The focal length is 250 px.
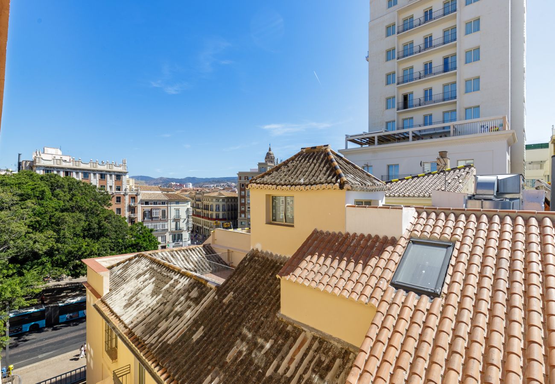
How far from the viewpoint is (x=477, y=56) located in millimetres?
24281

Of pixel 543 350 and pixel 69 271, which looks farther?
pixel 69 271

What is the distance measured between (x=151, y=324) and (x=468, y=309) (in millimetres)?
8681

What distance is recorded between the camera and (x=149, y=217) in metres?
61.9

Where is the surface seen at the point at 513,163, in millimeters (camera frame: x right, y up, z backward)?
(23761, 2860, -24906)

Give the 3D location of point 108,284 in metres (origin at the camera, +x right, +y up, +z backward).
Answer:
(-7.74, -4.23, -11.30)

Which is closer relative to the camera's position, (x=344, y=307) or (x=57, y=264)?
(x=344, y=307)

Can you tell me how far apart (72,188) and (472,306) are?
44.5m

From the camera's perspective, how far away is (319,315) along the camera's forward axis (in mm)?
5121

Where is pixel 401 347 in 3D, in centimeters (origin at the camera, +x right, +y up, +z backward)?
(171, -214, -341)

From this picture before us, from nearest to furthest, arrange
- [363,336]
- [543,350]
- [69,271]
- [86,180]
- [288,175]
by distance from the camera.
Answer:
[543,350] < [363,336] < [288,175] < [69,271] < [86,180]

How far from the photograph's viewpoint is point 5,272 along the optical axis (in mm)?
19000

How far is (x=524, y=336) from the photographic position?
3.05 metres

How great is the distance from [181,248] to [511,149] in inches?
1255

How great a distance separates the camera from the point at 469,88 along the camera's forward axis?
80.9 feet

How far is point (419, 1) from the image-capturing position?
26.9 metres

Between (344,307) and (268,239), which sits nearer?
(344,307)

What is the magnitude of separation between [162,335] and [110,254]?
98.1 feet

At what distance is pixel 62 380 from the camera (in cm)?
1636

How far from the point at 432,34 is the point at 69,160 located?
2669 inches

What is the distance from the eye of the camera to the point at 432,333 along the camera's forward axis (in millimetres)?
3391

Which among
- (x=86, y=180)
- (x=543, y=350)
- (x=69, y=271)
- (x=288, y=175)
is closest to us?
(x=543, y=350)

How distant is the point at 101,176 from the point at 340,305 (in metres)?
65.0
